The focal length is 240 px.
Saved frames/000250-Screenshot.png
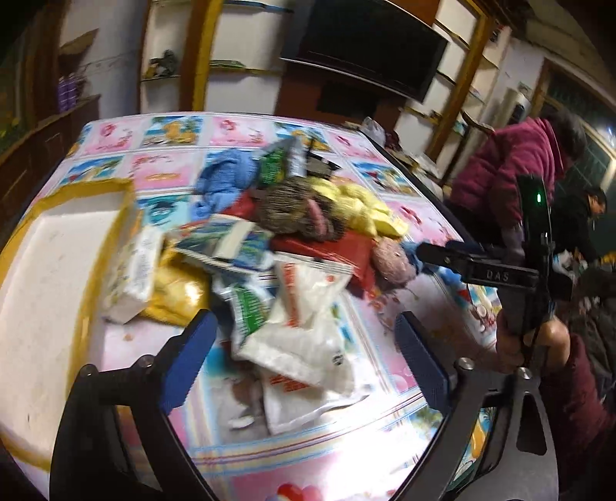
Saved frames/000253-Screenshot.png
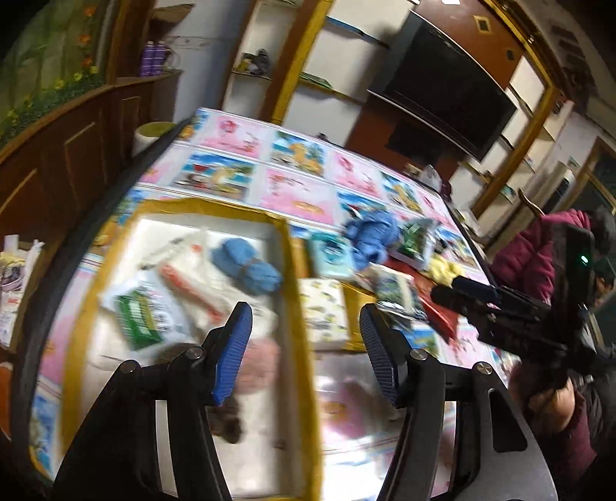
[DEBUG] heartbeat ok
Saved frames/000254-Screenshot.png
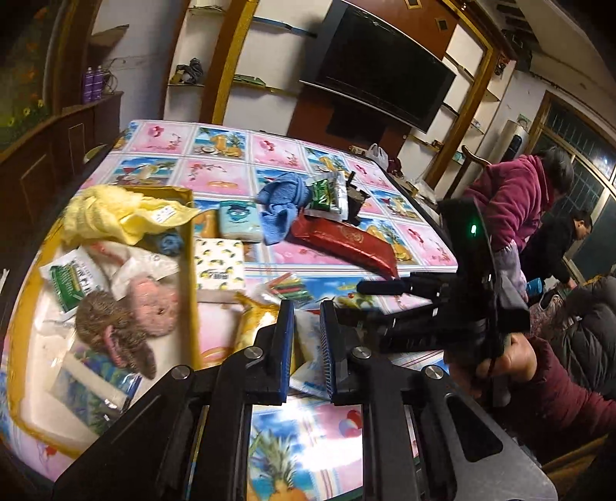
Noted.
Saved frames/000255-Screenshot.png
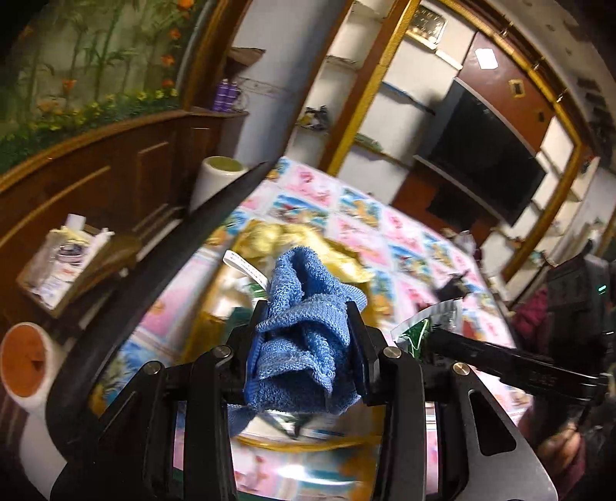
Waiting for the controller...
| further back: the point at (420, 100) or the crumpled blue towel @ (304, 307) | the point at (420, 100) |
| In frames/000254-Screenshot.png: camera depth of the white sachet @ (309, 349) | 8.0 in |
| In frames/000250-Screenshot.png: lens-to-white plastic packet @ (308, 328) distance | 5.5 in |
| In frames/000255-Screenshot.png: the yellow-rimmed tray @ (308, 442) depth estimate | 6.2 in |
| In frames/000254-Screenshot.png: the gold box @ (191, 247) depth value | 8.1 in |
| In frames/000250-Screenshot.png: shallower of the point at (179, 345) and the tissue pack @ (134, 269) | the point at (179, 345) |
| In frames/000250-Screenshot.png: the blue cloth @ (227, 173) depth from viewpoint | 10.1 in |
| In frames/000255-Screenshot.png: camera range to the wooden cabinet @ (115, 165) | 26.7 in |
